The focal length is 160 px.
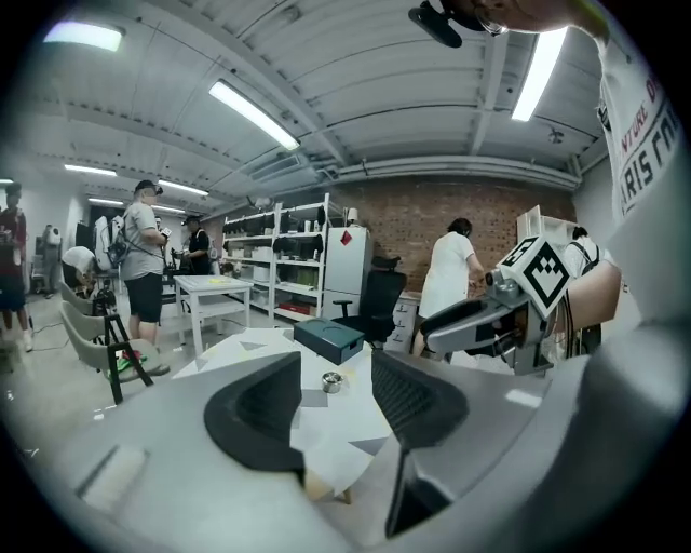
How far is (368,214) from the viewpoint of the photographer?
2.583 m

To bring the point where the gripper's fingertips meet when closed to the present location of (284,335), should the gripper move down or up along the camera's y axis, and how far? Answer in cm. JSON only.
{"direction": "down", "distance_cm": 21.5}

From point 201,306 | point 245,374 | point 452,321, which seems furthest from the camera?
point 201,306

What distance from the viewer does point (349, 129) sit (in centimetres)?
182.4

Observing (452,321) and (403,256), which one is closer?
(452,321)

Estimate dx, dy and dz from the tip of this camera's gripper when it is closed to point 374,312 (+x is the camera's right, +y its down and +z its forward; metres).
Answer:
(0.347, 0.377, 1.592)

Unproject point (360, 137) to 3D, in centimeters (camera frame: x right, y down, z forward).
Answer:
(28.1, -199.4, 198.8)

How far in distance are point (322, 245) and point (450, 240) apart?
1539mm

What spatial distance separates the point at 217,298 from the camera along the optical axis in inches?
58.09

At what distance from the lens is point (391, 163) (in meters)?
1.999

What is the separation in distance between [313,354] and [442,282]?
53.08 inches

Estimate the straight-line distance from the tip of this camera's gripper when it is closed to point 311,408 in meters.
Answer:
0.321

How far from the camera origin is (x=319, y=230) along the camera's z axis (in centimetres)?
224.3

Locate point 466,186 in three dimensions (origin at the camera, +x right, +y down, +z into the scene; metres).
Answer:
(1.859, -1.279, 1.885)

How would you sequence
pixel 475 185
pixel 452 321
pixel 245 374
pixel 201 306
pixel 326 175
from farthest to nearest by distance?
1. pixel 326 175
2. pixel 475 185
3. pixel 201 306
4. pixel 452 321
5. pixel 245 374

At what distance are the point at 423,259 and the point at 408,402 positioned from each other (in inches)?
97.05

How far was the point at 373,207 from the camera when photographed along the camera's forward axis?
2547mm

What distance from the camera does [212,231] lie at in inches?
179.92

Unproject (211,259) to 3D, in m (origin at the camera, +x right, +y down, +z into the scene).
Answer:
(-2.115, -0.212, 2.241)

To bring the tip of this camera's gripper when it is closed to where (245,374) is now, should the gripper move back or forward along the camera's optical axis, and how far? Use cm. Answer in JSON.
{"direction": "back", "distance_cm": 4.8}

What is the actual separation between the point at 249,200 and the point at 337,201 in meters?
1.923

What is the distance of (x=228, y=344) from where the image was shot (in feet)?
1.635

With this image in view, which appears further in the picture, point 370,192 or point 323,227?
point 370,192

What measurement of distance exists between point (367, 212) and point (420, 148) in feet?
4.371

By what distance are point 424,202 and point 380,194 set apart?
0.716m

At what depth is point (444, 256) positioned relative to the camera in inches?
55.09

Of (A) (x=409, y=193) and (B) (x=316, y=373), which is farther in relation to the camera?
(A) (x=409, y=193)
